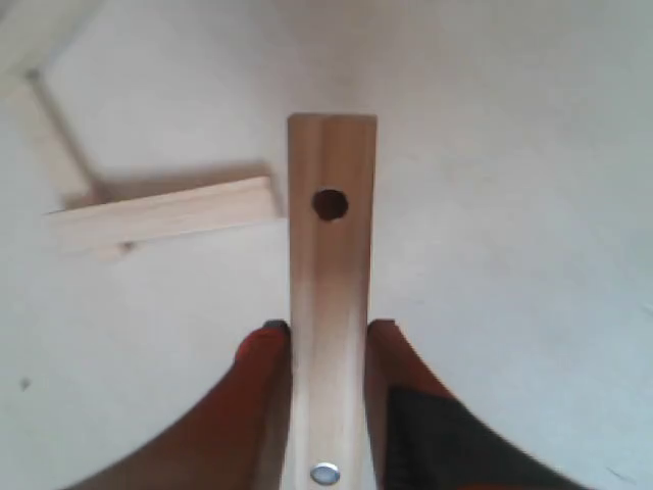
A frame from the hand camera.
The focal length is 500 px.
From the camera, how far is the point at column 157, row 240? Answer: 22.8 cm
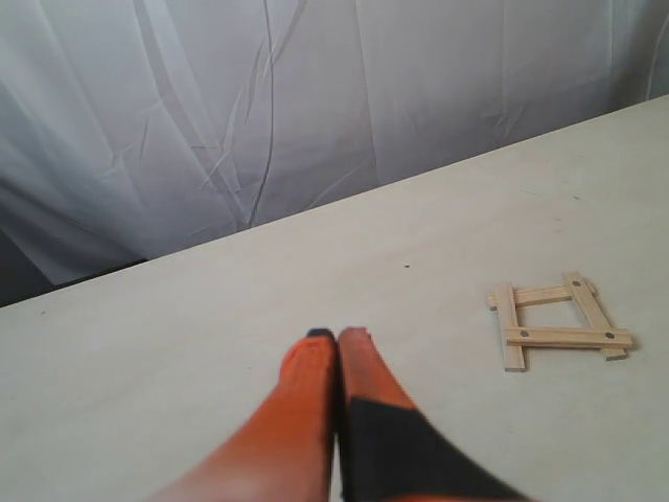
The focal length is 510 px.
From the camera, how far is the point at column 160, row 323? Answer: 60.2 cm
